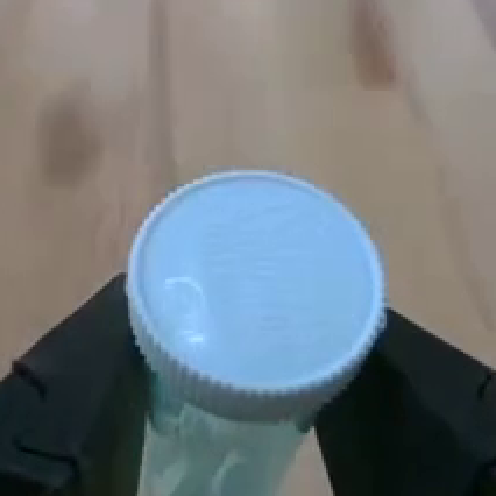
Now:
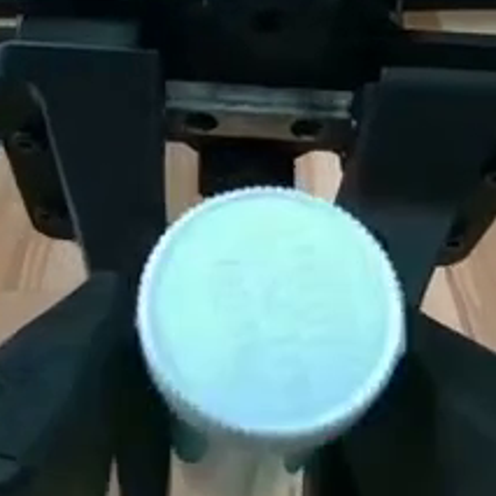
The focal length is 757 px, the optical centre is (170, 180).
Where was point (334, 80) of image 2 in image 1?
moved
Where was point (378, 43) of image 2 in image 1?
moved
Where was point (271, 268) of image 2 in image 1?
moved
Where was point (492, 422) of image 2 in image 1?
on the gripper
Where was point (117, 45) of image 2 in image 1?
moved
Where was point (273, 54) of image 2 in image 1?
moved
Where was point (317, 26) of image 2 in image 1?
moved
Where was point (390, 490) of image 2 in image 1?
on the gripper
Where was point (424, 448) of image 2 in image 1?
on the gripper
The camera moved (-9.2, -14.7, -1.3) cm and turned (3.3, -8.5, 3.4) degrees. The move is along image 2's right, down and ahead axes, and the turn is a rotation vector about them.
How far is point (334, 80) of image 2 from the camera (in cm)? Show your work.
Same point in image 1: it moved, so can't triangulate
Estimated depth ≈ 13.8 cm
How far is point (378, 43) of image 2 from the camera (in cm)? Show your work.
Same point in image 1: it moved, so can't triangulate
Estimated depth ≈ 13.1 cm
